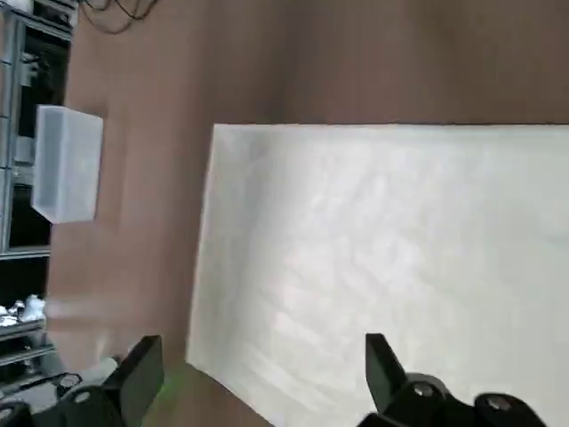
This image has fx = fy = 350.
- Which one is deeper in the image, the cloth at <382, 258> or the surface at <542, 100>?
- The cloth at <382, 258>
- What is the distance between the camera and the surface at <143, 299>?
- 801 mm
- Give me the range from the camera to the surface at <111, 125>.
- 908 mm
